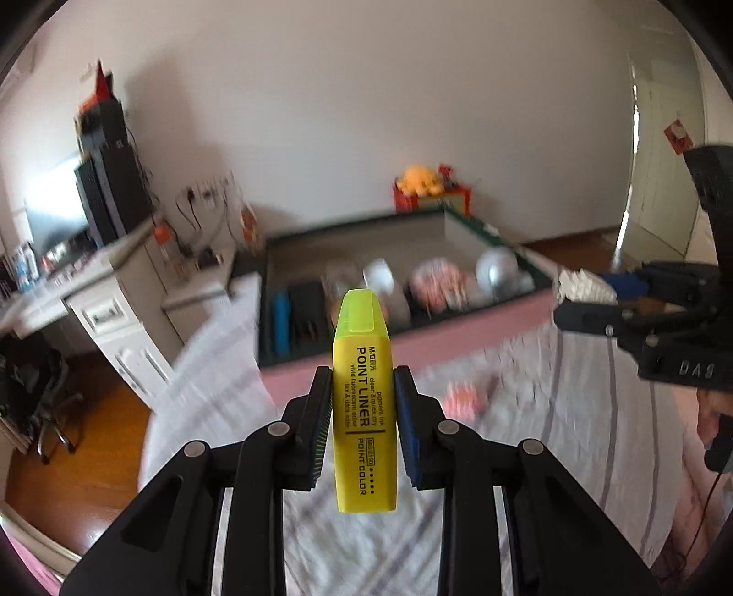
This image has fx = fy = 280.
The point at (582, 297) is at a depth of 0.124m.
The point at (259, 226) is at a depth of 1.227m.
The point at (539, 243) is at a depth of 1.781m.
The point at (430, 186) is at a depth of 1.127m.
The point at (220, 438) is at a depth of 0.193m.
The point at (527, 205) is at a depth of 1.570m.
The camera is separated from the point at (492, 317) by 0.225m.
The estimated distance from the point at (527, 205) to the point at (220, 438) is 2.004m.
